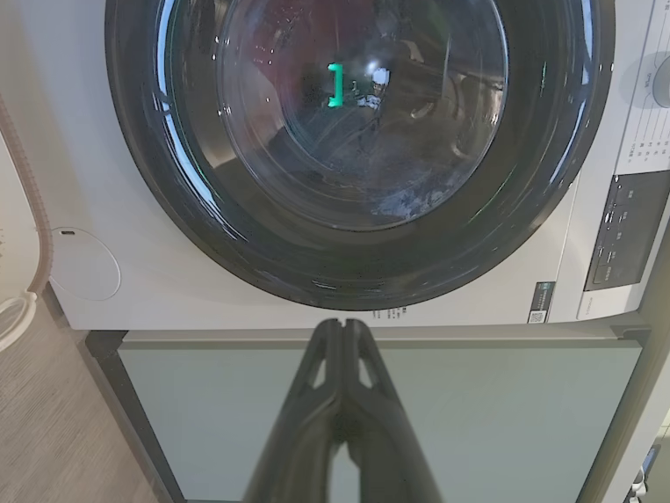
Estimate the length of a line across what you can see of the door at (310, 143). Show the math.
Actual size: about 46.9 cm
Edge pixels: (126, 143), (592, 143)
Size in the image = 592 - 126 = 466 px
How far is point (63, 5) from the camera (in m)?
0.41
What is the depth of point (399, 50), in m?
0.43
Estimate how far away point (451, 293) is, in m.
0.54
